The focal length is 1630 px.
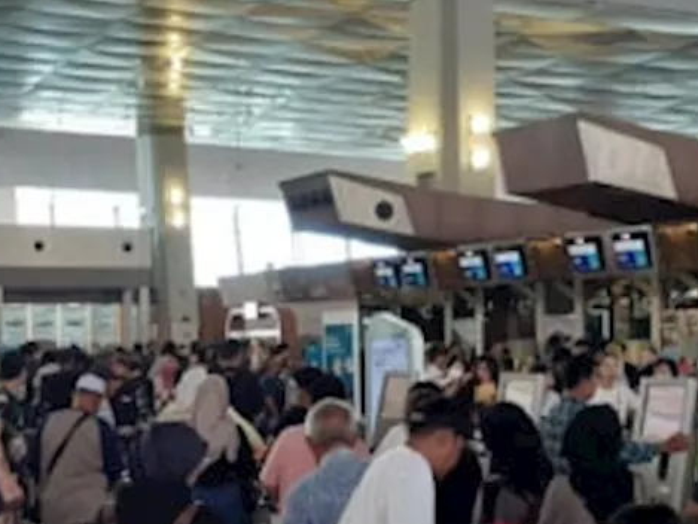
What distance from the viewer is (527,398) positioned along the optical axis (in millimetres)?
11179

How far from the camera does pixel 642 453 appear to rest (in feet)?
29.1

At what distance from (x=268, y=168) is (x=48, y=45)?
1567 cm

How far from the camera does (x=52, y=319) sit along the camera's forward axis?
36.0 metres

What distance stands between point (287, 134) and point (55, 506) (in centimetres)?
3188

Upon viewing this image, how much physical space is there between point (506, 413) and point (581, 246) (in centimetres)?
1149

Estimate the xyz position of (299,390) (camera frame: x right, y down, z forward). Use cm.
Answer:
(-27, 72, 918)

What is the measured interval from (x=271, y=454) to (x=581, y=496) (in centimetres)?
170

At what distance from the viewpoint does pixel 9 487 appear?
817 cm

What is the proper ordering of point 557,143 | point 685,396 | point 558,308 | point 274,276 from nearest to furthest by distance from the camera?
1. point 685,396
2. point 557,143
3. point 558,308
4. point 274,276

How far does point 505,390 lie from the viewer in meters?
11.5

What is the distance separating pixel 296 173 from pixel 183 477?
37561 millimetres

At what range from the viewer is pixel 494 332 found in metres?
20.4

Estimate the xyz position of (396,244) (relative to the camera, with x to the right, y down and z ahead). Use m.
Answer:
(0.61, -0.22, 20.74)

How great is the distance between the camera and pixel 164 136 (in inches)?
1369

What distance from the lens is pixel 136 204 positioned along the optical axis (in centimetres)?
4090

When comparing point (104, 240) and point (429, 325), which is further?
point (104, 240)

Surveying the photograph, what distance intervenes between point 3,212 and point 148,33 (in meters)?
14.1

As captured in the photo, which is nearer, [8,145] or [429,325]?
[429,325]

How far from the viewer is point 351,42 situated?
86.5ft

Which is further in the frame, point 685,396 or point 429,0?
point 429,0

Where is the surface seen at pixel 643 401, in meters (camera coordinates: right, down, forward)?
(1.72, 0.82, 9.40)

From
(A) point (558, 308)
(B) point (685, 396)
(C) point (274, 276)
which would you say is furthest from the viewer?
(C) point (274, 276)
